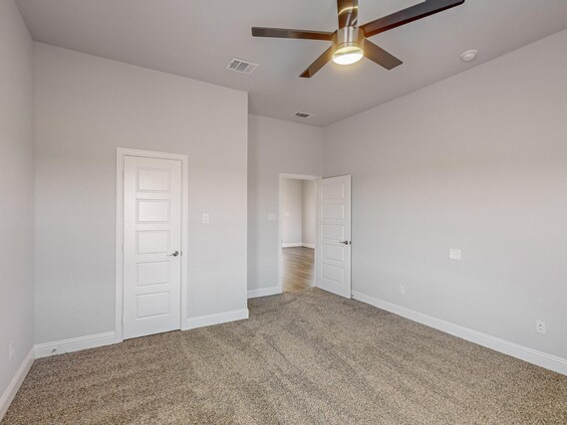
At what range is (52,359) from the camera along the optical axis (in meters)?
2.90

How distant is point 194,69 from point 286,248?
27.5 feet

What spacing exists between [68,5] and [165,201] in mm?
2030

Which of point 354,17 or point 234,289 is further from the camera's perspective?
point 234,289

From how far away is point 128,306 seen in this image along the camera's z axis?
3.36m

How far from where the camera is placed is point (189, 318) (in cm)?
369

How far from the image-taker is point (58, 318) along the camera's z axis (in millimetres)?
3038

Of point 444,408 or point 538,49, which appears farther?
point 538,49

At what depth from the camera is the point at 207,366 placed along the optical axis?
2.77m

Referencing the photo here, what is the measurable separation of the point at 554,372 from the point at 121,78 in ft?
18.2

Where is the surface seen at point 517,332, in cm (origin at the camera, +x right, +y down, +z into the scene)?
(249, 128, 295)

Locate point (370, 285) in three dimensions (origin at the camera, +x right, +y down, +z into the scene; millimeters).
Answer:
(1454, 1216, 4683)

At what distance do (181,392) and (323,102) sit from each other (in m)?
4.14

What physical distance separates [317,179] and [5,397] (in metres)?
5.05

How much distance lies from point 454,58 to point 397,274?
114 inches

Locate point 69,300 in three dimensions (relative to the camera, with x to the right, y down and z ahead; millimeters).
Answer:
(-2306, 946, 3079)

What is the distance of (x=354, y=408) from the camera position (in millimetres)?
2155

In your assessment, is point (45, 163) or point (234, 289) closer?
point (45, 163)

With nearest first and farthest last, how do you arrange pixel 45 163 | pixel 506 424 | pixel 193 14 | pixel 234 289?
1. pixel 506 424
2. pixel 193 14
3. pixel 45 163
4. pixel 234 289

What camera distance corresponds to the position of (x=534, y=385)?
2444 millimetres

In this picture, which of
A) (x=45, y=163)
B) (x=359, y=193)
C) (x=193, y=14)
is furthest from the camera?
(x=359, y=193)

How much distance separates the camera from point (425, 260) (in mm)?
3869

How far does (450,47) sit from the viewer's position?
2923 mm
